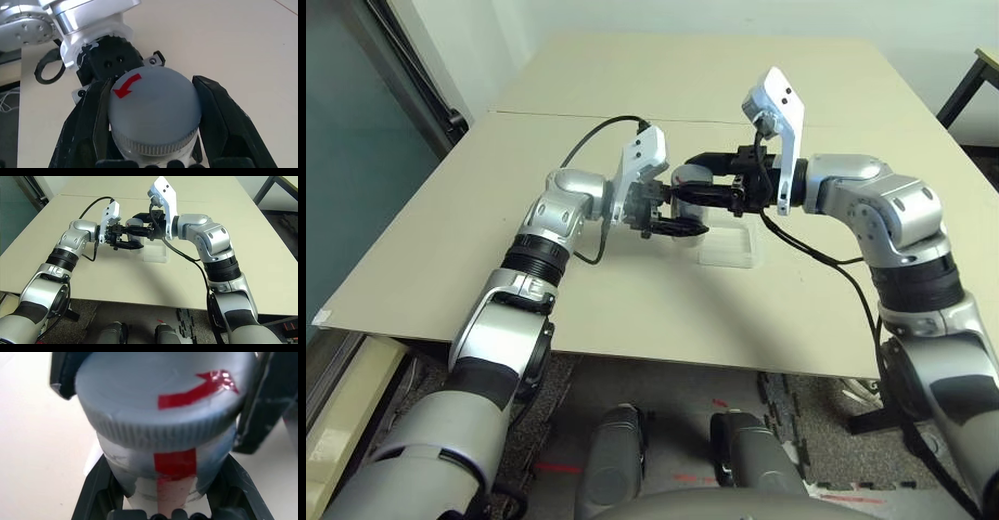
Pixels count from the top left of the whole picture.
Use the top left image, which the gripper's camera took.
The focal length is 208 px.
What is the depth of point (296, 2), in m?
0.526
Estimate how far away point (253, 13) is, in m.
0.507
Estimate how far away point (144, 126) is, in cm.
10.6
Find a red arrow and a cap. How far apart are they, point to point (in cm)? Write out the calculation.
Red arrow: pixel (127, 84), depth ≈ 12.5 cm
Cap: pixel (152, 100), depth ≈ 11.1 cm
Gap in the image plane ≈ 1.6 cm
Depth gap = 12.5 − 11.1 = 1.4 cm
Distance = √(gap in the image plane² + depth gap²) = √(1.6² + 1.4²) = 2.1 cm
